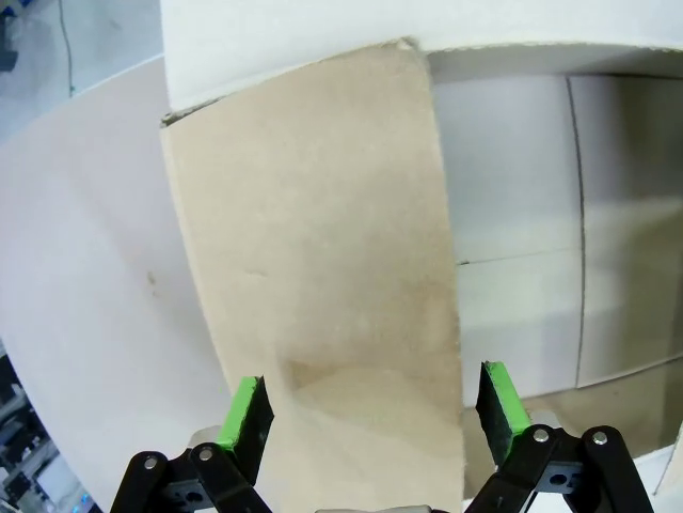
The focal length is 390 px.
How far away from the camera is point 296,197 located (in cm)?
12.5

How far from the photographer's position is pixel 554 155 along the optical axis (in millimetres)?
225

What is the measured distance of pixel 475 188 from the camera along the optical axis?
0.786 feet

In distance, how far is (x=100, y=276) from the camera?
30.3 cm

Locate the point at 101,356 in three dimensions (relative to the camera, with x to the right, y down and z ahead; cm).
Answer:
(-24.3, 9.5, 33.3)

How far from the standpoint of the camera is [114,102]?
25.3 centimetres

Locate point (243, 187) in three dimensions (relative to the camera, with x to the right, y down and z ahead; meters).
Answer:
(-0.036, -0.027, 0.137)

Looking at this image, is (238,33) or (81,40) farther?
(81,40)

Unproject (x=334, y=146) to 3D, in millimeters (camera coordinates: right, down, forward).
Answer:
(-2, -34, 111)

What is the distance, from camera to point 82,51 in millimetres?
1028

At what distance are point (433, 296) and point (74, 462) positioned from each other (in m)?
0.59

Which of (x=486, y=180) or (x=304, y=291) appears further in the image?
(x=486, y=180)

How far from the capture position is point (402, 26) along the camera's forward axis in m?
0.13

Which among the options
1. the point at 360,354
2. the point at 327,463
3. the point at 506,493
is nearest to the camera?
the point at 506,493

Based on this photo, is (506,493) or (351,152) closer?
(506,493)

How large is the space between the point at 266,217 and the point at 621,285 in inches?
10.46

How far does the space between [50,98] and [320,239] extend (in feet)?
5.25

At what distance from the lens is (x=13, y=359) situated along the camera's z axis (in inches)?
14.58

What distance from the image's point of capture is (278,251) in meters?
0.14

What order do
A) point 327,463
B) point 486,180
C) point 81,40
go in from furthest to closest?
1. point 81,40
2. point 486,180
3. point 327,463

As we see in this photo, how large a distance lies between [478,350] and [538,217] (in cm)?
10.7

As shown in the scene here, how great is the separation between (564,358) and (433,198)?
9.61 inches

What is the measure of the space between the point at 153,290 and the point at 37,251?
0.506 ft
